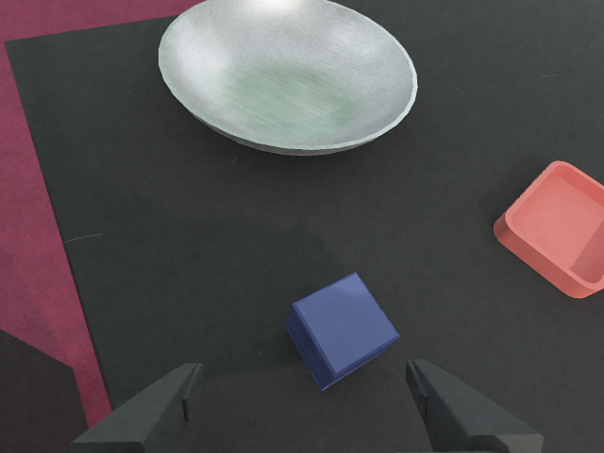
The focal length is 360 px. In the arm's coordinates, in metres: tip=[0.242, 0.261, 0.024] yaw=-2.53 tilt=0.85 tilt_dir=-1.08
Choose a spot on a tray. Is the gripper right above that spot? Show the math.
Tray: at (559, 229)
Going straight down, the gripper lands at: (298, 379)
Error right in the picture ≈ 0.183 m
Error up in the picture ≈ 0.099 m
Picture right, in the arm's axes = (cos(yaw), sin(yaw)) = (cos(-2.53), sin(-2.53)) = (-0.819, -0.574)
Picture up, in the arm's axes = (-sin(yaw), cos(yaw)) = (0.574, -0.819)
Move = error right × picture right + error up × picture up = 0.183 × (-0.819, -0.574) + 0.099 × (0.574, -0.819) = (-0.093, -0.186) m
Target = tip + move = (0.242, 0.261) + (-0.093, -0.186) = (0.149, 0.075) m
Distance to move = √((-0.093)² + (-0.186)²) = 0.208 m
Lined up (within 0.02 m)? 0.208 ≥ 0.02, so no
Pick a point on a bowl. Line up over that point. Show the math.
Bowl: at (288, 74)
Going straight down, the gripper lands at: (298, 379)
Error right in the picture ≈ -0.007 m
Error up in the picture ≈ 0.239 m
Picture right, in the arm's axes = (cos(yaw), sin(yaw)) = (cos(-2.53), sin(-2.53)) = (-0.819, -0.574)
Picture up, in the arm's axes = (-sin(yaw), cos(yaw)) = (0.574, -0.819)
Move = error right × picture right + error up × picture up = -0.007 × (-0.819, -0.574) + 0.239 × (0.574, -0.819) = (0.143, -0.192) m
Target = tip + move = (0.242, 0.261) + (0.143, -0.192) = (0.385, 0.069) m
Distance to move = √(0.143² + (-0.192)²) = 0.239 m
Lined up already (within 0.02 m)? 0.239 ≥ 0.02, so no
